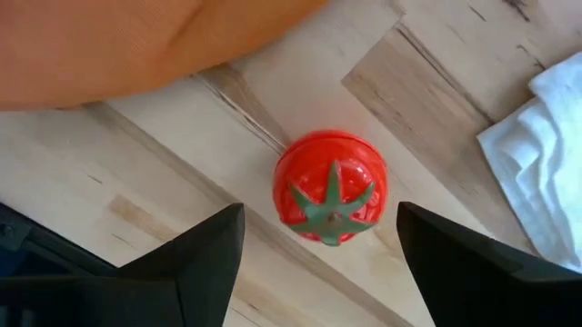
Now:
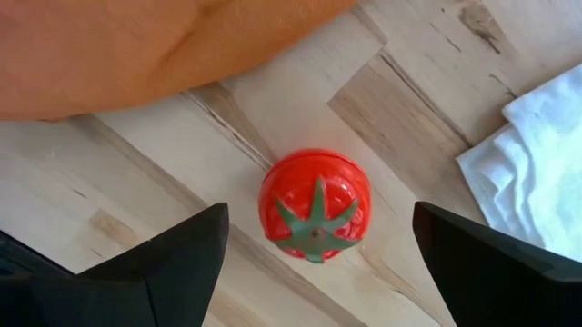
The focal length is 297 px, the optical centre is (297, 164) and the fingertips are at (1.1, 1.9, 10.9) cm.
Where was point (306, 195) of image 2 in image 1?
[320, 179]
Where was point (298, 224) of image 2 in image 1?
[313, 209]
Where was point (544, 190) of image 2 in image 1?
[572, 167]
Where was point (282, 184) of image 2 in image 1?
[296, 168]
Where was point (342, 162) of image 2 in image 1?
[357, 143]
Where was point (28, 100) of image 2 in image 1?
[38, 88]
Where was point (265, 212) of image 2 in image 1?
[280, 196]
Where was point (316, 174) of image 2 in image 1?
[330, 158]
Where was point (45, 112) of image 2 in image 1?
[53, 101]
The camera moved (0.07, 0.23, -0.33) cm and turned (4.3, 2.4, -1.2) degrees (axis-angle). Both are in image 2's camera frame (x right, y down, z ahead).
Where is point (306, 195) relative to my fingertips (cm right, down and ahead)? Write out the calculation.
Match in image 1: (320, 179)
Lens distortion: small
With the camera's turn undone = (320, 179) rotated by (-4.3, -2.4, 1.2) degrees = (307, 202)
Disparity in y = 202 − 195 = 7 px, too small to triangulate
Depth by eye ≈ 12.2 cm
Right of the camera = (x − centre x) × depth ÷ focal length = (306 − 297) × 12.2 ÷ 297 = 0.4 cm
Down from the camera = (y − centre y) × depth ÷ focal length = (195 − 164) × 12.2 ÷ 297 = 1.3 cm
Offset = (right, down, depth) − fingertips = (0.4, 1.3, 12.2) − (1.1, 1.9, 10.9) = (-0.7, -0.6, 1.3) cm
Is that point where the fingertips would close? maybe
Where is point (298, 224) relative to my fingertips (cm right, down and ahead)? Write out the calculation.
Match in image 1: (313, 209)
Lens distortion: small
With the camera's turn undone = (313, 209) rotated by (-4.3, -2.4, 1.2) degrees = (299, 232)
Disparity in y = 232 − 224 = 8 px, too small to triangulate
Depth by eye ≈ 12.4 cm
Right of the camera = (x − centre x) × depth ÷ focal length = (298 − 297) × 12.4 ÷ 297 = 0.0 cm
Down from the camera = (y − centre y) × depth ÷ focal length = (224 − 164) × 12.4 ÷ 297 = 2.5 cm
Offset = (right, down, depth) − fingertips = (0.0, 2.5, 12.4) − (1.1, 1.9, 10.9) = (-1.1, 0.6, 1.5) cm
Is that point where the fingertips would close? maybe
